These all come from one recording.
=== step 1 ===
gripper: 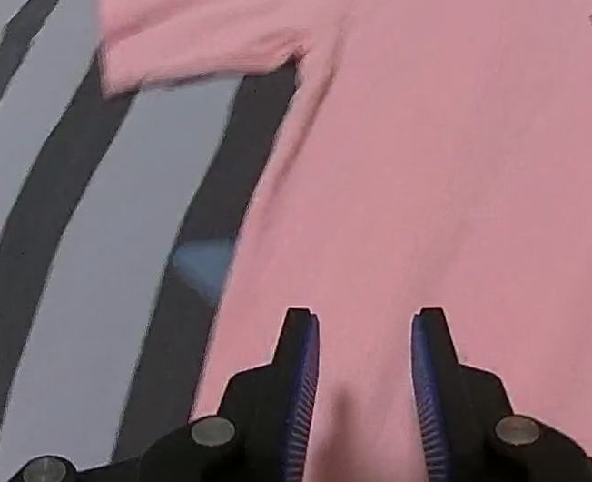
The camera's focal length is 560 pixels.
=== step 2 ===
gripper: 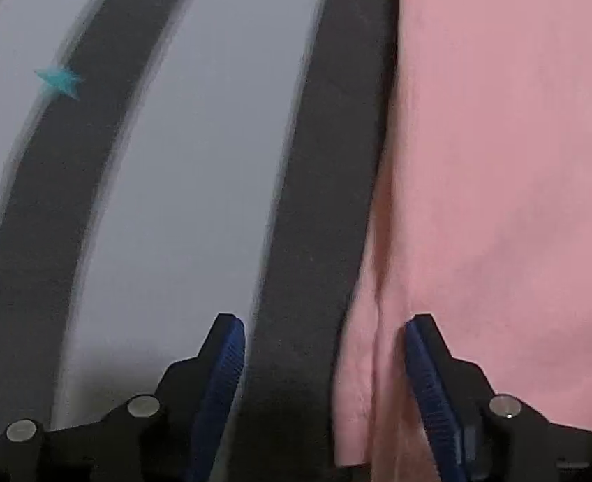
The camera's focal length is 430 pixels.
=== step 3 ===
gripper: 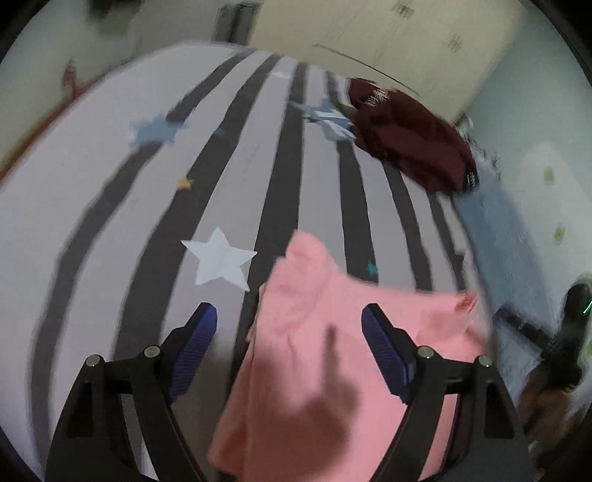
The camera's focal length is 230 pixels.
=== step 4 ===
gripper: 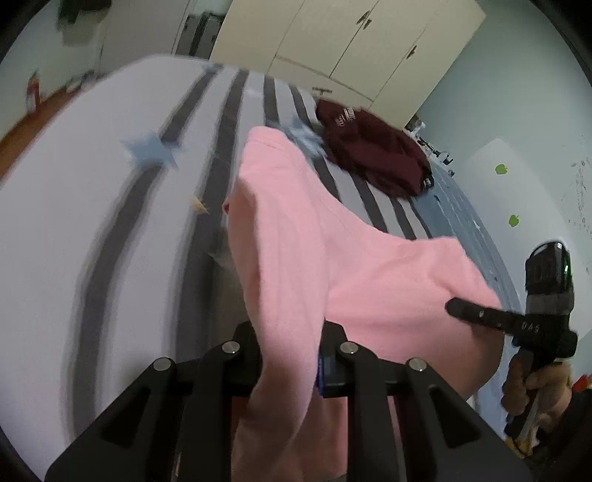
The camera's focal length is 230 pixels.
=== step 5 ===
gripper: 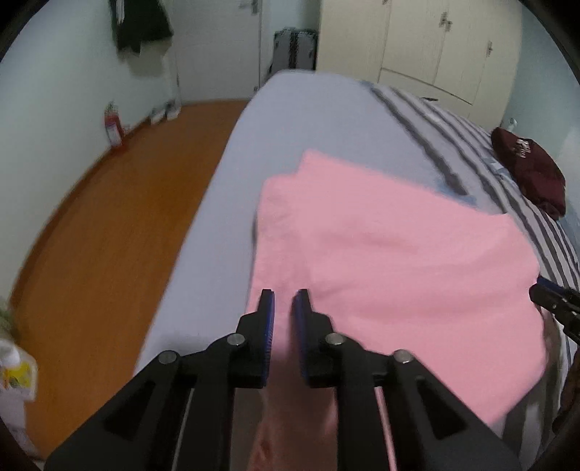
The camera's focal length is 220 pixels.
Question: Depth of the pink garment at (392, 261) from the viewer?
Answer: Approx. 0.148 meters.

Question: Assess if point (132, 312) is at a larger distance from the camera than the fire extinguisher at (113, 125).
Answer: No.

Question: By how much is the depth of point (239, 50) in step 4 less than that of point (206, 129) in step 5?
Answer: 0.326 meters.

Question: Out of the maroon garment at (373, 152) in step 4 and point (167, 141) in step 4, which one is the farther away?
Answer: The maroon garment at (373, 152) in step 4.

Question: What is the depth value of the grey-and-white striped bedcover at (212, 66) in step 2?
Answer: Approx. 0.162 meters.

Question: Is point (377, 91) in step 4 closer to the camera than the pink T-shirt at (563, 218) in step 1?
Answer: No.

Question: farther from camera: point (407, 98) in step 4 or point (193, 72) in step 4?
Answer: Point (407, 98) in step 4.

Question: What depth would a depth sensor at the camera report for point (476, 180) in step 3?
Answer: Approx. 0.485 meters.

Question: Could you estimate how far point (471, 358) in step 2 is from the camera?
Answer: Approx. 0.135 meters.

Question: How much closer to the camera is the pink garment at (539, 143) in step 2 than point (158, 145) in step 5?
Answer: 1.061 meters.

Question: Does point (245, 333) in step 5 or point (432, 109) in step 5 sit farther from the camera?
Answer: Point (432, 109) in step 5.

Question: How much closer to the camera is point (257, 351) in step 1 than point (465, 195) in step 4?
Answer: 0.999 meters.

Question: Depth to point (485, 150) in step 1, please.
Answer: Approx. 0.232 meters.

